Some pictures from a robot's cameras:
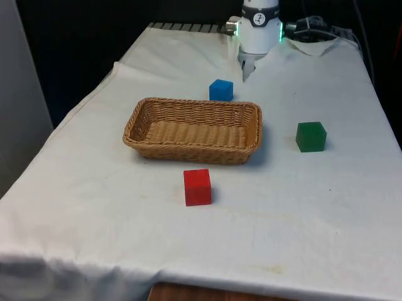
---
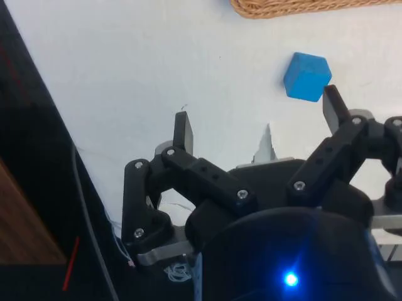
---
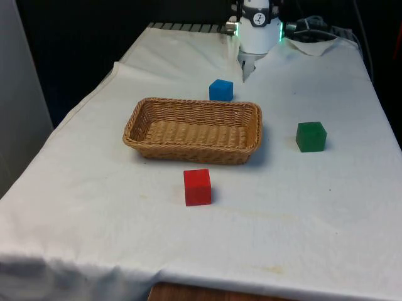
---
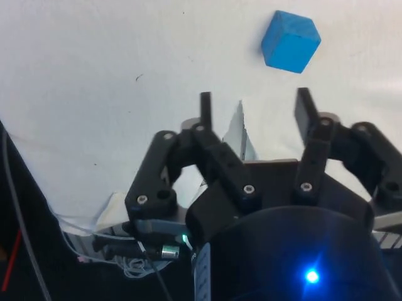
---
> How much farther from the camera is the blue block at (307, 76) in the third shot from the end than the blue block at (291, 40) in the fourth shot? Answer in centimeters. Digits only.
11
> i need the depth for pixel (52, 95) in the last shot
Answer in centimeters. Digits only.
56
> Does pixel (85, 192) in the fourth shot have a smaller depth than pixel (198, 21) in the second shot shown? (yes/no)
no
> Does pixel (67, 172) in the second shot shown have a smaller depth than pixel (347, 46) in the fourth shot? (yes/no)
no
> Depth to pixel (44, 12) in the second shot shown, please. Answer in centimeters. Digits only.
55
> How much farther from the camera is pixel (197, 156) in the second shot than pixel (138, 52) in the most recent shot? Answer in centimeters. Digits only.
24
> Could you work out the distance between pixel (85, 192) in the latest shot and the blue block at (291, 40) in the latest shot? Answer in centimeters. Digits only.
49
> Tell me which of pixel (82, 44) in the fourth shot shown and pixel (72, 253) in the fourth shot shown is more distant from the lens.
pixel (72, 253) in the fourth shot shown
